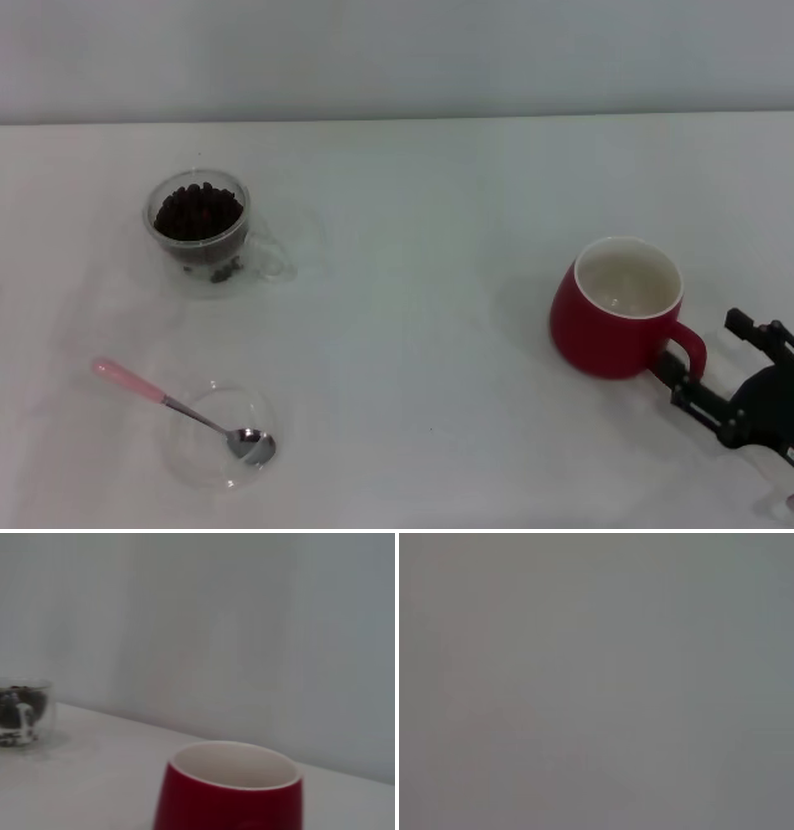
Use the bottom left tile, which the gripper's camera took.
Operator: Looking at this photo, what's the depth of the red cup at pixel (228, 795)?
Robot: 0.244 metres
Operator: What is the depth value of the spot at (278, 742)?
Robot: 0.540 metres
Operator: Find the distance between the red cup at pixel (228, 795) and the spot at (329, 554).
Robot: 0.353 metres
Operator: Let me know the depth of the spot at (110, 599).
Robot: 0.627 metres
